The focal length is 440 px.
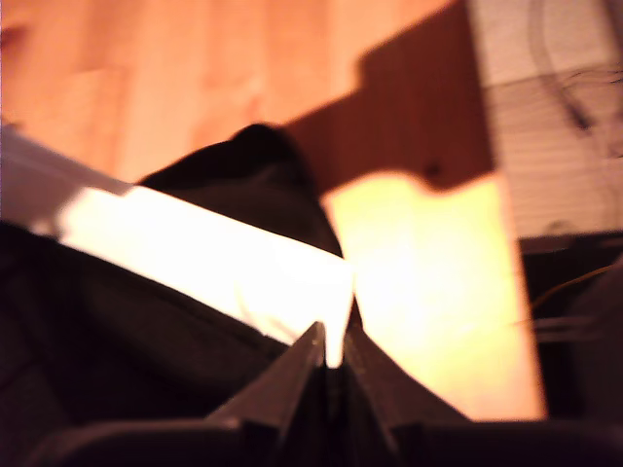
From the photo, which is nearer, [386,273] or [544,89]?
[386,273]

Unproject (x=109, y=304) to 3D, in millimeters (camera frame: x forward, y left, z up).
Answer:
(246, 118, -35)

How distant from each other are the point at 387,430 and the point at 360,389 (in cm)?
2.1

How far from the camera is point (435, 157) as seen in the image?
24.1cm

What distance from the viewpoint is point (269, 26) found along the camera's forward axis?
11.76 inches

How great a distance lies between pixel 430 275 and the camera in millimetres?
220

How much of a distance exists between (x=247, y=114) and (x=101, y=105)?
109 mm

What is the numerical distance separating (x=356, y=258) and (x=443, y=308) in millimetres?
50

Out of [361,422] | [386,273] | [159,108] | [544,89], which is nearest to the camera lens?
[361,422]

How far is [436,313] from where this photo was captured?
0.21 m

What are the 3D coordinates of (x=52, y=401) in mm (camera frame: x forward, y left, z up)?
(232, 142, -84)

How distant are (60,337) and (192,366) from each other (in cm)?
7.9

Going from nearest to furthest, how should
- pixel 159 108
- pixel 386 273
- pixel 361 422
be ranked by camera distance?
1. pixel 361 422
2. pixel 386 273
3. pixel 159 108

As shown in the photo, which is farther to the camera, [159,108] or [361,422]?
[159,108]

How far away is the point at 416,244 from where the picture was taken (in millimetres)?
226

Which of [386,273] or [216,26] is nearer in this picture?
[386,273]

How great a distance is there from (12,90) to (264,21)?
7.79 inches

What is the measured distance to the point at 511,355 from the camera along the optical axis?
0.663 ft

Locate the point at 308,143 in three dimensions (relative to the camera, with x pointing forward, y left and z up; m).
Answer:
(0.261, 0.009, 0.059)

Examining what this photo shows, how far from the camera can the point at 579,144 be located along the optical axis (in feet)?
2.94

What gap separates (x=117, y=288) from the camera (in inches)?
9.75

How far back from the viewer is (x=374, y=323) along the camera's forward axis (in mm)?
218

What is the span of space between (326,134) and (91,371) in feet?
0.61
